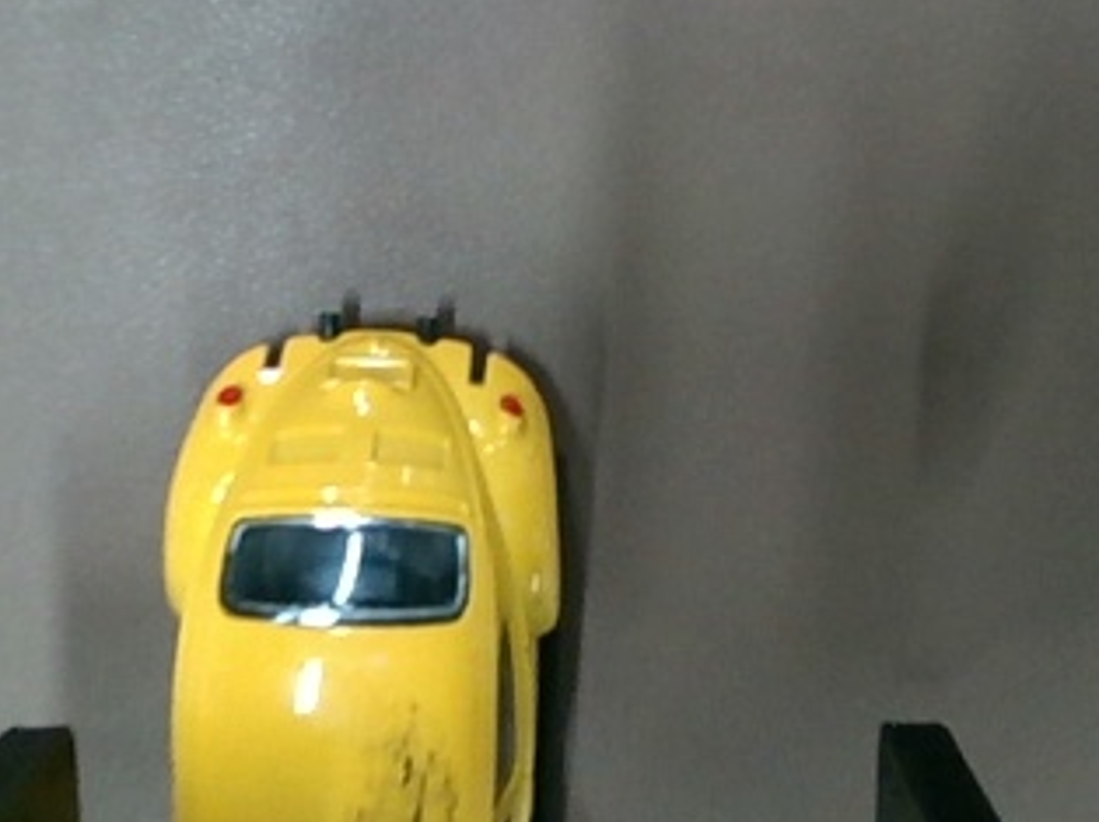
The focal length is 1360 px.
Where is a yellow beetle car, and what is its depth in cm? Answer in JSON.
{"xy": [365, 592], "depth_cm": 13.9}
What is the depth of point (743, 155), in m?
0.164
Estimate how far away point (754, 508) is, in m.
0.171
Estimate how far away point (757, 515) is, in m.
0.171
